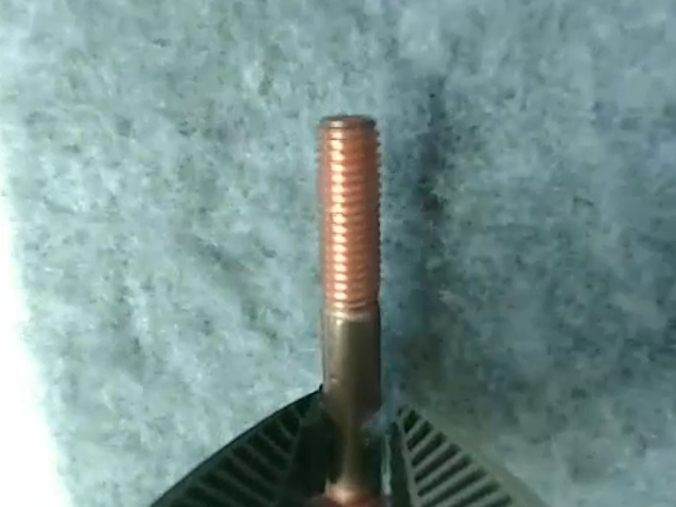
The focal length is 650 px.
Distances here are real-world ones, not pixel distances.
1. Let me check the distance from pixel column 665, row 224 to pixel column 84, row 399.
Roughly 121 millimeters.
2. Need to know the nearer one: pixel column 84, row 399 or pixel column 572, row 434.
Pixel column 572, row 434.
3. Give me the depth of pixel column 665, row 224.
Roughly 106 millimeters.
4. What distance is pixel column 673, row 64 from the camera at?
Roughly 98 millimeters.
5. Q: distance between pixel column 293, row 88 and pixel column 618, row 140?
Roughly 54 millimeters.
